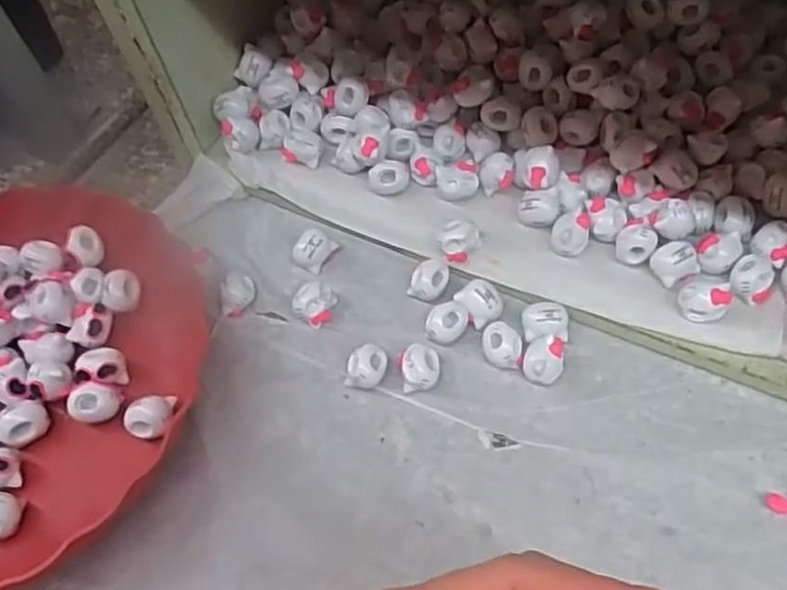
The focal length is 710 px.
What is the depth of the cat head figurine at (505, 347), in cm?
39.7
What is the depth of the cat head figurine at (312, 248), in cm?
44.6
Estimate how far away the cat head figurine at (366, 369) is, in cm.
39.6
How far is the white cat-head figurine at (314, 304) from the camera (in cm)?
42.4
